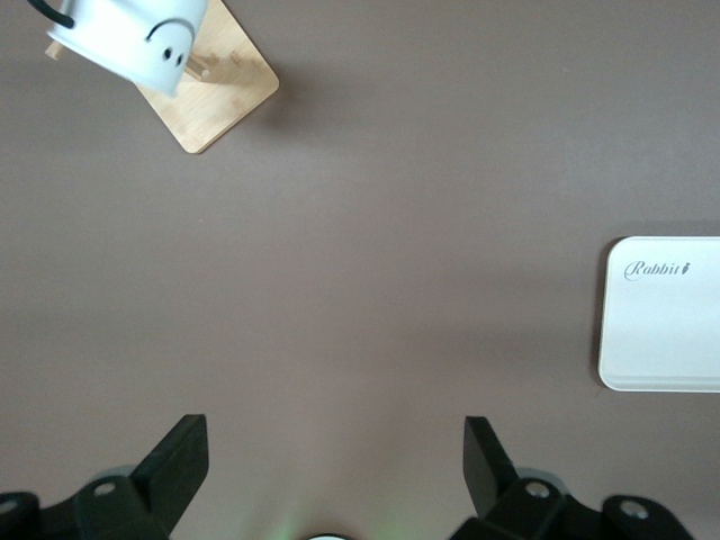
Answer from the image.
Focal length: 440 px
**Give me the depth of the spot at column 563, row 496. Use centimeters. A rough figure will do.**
Roughly 10 centimeters from the viewpoint.

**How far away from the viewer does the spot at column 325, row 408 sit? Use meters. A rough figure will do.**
It's about 0.65 meters away.

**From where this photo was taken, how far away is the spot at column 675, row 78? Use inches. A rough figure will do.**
It's 22 inches away.

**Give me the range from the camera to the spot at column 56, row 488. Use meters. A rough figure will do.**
Roughly 0.69 meters.

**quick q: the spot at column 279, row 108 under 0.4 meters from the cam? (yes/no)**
no

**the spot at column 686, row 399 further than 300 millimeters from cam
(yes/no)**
yes

